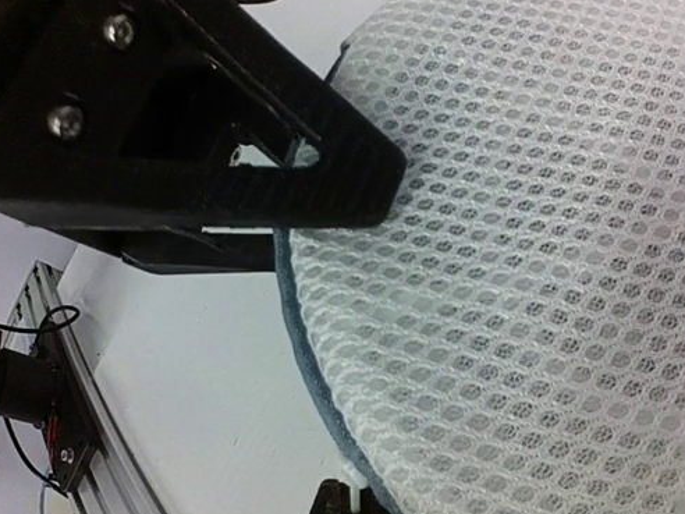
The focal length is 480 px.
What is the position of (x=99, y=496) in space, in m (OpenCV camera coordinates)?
(-0.194, 0.189, 0.315)

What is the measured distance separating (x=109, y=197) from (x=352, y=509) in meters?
0.074

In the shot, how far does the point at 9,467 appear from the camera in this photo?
433 mm

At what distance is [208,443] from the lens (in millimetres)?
282

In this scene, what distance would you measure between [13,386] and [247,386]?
0.236 m

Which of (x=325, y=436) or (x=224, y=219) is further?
(x=325, y=436)

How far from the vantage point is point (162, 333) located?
35.4cm

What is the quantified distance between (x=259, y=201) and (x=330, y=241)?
2.8 cm

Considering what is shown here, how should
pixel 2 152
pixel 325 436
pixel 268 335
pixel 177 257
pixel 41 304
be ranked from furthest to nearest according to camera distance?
1. pixel 41 304
2. pixel 268 335
3. pixel 325 436
4. pixel 177 257
5. pixel 2 152

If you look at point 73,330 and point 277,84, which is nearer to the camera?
point 277,84

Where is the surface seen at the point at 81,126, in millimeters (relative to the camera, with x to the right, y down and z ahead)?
(-51, -25, 82)

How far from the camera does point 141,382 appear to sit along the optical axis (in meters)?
0.347

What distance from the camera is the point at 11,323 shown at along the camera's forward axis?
0.514 m

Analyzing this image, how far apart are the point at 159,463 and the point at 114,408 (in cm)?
8.3

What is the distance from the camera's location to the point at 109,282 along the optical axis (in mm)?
437

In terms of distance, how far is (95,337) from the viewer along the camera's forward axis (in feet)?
1.360

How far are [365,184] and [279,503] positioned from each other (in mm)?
210

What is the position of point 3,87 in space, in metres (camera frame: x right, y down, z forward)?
(-0.067, -0.033, 0.074)

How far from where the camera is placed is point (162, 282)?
1.248 ft

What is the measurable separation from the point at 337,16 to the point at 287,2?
0.349 feet

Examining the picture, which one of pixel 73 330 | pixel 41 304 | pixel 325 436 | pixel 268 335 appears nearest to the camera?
pixel 325 436

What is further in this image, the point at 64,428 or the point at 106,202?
the point at 64,428

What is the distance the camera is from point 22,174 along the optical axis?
74 millimetres
